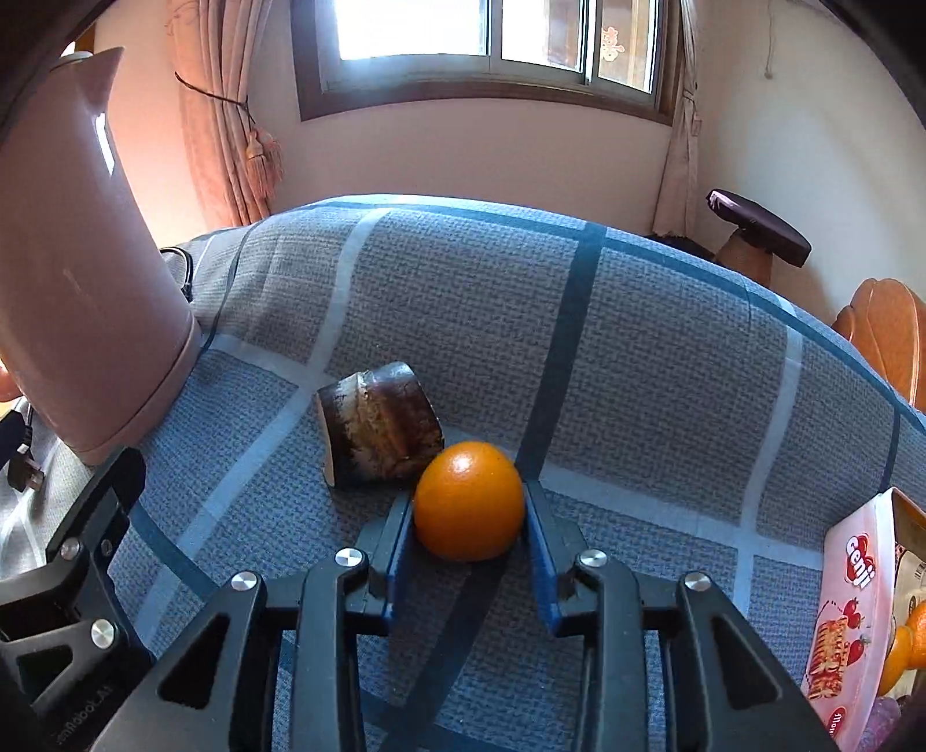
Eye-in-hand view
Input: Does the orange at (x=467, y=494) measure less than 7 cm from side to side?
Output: yes
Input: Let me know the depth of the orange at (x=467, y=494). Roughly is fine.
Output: 10 cm
